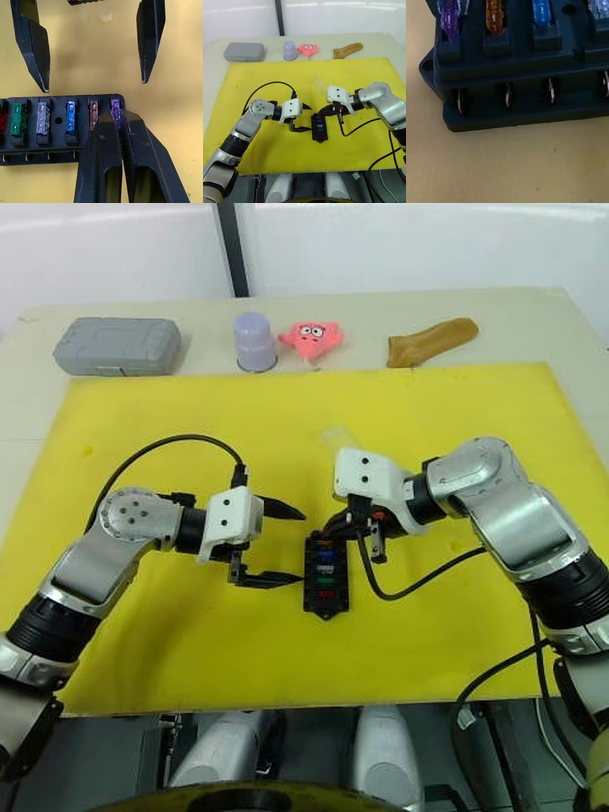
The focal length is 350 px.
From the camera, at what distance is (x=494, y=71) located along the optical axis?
0.103 m

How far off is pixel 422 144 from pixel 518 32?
0.050 meters

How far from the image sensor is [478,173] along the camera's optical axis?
11.3cm

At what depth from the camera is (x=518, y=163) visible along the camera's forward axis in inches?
4.50

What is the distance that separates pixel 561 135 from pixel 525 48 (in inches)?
1.30

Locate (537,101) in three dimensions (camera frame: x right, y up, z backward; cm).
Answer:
(0.9, 0.0, -11.6)

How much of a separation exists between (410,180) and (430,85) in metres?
0.034

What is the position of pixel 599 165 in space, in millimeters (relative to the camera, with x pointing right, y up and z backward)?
(28, -19, -110)

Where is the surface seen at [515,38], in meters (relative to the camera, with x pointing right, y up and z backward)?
(0.002, 0.019, -0.103)

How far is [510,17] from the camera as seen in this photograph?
106 mm

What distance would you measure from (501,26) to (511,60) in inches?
0.40

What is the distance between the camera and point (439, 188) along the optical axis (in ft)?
0.365

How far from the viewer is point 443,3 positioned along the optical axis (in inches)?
3.78

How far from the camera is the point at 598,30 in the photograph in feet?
0.323

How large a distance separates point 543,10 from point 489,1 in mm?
16

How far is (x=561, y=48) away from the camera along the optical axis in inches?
4.01

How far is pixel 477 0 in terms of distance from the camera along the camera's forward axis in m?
0.108
